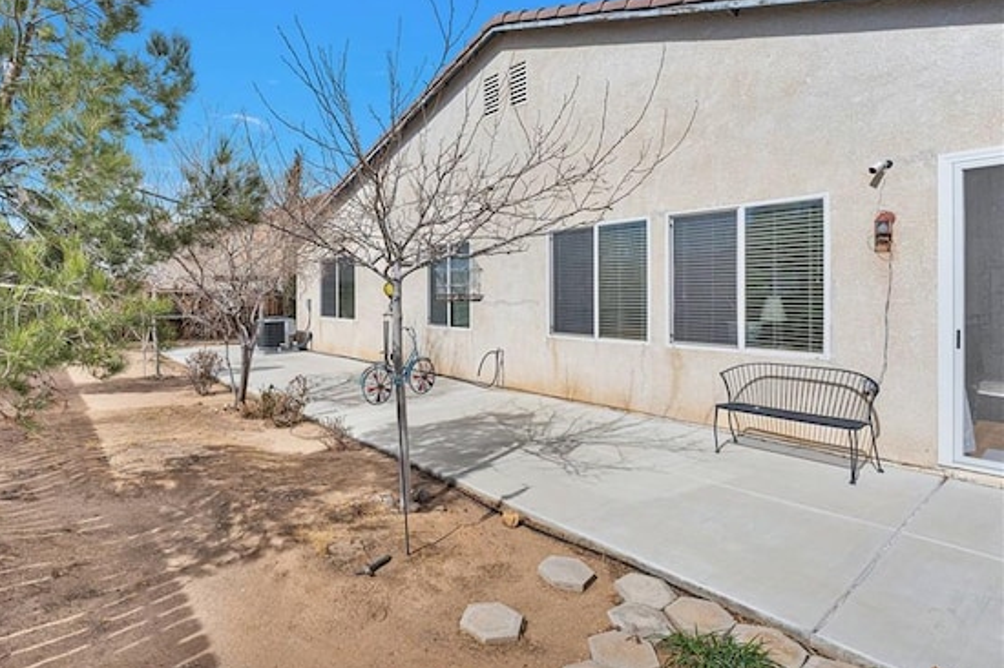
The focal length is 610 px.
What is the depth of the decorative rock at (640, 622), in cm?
307.8
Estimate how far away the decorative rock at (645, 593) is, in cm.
337.5
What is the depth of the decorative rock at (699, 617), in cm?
312.2
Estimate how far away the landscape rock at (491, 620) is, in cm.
307.4
